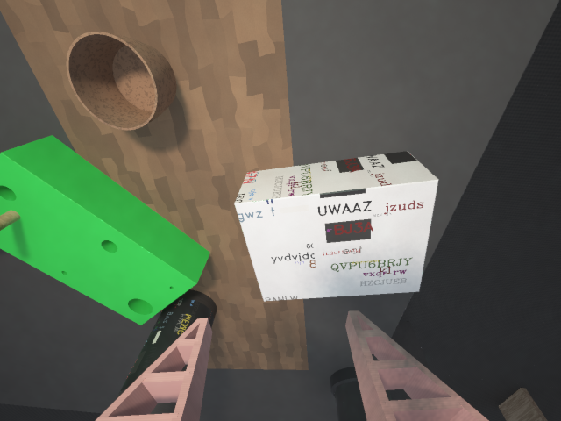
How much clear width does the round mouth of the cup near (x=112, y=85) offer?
~2.2 inches.
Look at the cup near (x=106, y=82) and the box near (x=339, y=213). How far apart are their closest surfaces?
~3.3 inches.
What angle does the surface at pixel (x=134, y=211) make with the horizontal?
~90°.
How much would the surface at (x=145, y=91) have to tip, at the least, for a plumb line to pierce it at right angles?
~0°.
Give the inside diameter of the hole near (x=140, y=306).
~1.1 inches.
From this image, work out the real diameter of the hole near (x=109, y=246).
~0.6 inches.
